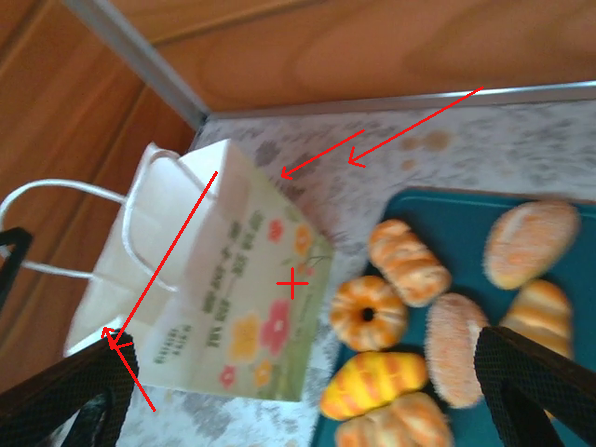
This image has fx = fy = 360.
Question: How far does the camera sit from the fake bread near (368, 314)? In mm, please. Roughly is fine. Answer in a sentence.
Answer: From where the picture was taken, the fake bread near (368, 314) is about 430 millimetres away.

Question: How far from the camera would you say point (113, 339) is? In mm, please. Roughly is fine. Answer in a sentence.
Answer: As far as I can tell, point (113, 339) is 86 millimetres from the camera.

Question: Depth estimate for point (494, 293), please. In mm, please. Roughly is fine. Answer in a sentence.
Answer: The camera is separated from point (494, 293) by 403 millimetres.

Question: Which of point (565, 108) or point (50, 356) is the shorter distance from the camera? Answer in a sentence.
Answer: Looking at point (565, 108) and point (50, 356), what sits nearer the lens is point (565, 108).

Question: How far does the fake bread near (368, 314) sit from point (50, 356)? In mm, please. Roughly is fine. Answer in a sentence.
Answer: A string stretched from point (50, 356) to the fake bread near (368, 314) would measure 595 millimetres.

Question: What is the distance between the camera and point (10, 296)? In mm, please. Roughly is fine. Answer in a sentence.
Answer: The estimated depth of point (10, 296) from the camera is 586 millimetres.

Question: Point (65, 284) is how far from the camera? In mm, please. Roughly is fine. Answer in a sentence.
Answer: Relative to the camera, point (65, 284) sits at a depth of 655 millimetres.

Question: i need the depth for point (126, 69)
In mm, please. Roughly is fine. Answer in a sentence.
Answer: The camera sees point (126, 69) at a depth of 709 millimetres.

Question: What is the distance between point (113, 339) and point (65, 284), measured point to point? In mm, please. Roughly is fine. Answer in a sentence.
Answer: The distance of point (113, 339) from point (65, 284) is about 690 millimetres.

